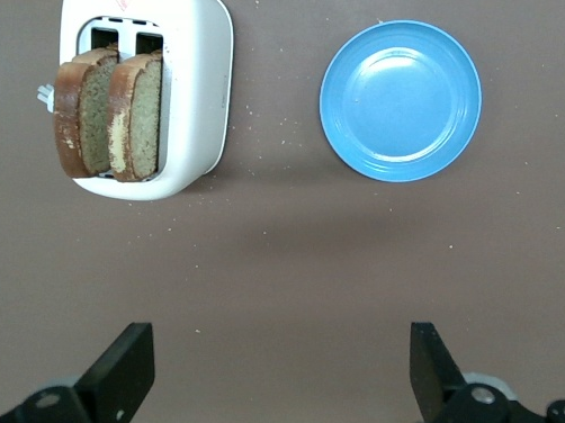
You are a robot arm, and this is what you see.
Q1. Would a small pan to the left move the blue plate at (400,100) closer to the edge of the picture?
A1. yes

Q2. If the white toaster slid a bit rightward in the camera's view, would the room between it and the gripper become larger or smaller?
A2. smaller

